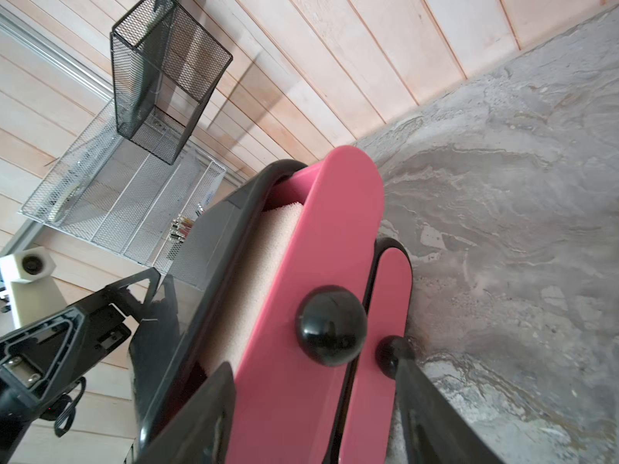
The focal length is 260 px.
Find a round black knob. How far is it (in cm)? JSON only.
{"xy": [332, 318], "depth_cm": 10.4}
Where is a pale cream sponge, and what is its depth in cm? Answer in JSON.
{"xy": [229, 334], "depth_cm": 14.1}
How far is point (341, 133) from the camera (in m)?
0.582
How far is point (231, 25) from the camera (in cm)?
46.3
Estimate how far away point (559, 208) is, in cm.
20.0
